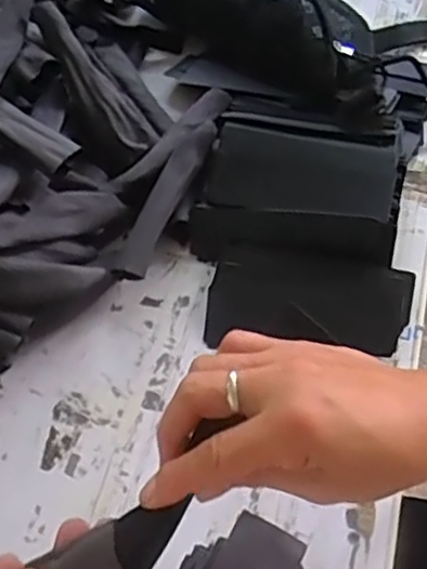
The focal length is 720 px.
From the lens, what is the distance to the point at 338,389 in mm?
324

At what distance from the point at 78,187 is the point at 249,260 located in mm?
155

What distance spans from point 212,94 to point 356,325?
24.4cm

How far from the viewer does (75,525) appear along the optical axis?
14.62 inches

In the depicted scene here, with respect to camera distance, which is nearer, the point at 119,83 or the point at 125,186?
the point at 125,186

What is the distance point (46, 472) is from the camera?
1.815 ft

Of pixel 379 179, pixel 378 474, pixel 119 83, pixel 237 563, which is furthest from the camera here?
pixel 119 83

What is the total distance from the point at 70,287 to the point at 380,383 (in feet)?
1.00

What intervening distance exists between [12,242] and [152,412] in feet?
0.55

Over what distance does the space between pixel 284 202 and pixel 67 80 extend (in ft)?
0.67

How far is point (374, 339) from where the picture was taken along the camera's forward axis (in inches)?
22.46

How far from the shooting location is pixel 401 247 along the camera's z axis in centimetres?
61.1

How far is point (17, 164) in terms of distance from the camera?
562 mm

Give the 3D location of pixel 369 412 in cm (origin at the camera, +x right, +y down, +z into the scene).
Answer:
(6.9, 5.6, 32.0)

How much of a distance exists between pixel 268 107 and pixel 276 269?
15.5 centimetres

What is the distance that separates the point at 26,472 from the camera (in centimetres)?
55.5

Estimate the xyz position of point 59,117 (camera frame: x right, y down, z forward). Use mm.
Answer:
(-129, -142, 609)

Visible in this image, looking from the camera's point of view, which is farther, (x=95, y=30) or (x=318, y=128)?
(x=95, y=30)

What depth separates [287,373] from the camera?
327 mm

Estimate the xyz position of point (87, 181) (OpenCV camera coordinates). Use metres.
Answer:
(-0.105, -0.088, 0.612)

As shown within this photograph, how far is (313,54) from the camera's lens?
63.0 centimetres

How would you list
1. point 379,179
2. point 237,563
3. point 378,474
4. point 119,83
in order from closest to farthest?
point 378,474, point 237,563, point 379,179, point 119,83

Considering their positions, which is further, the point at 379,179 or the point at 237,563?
the point at 379,179
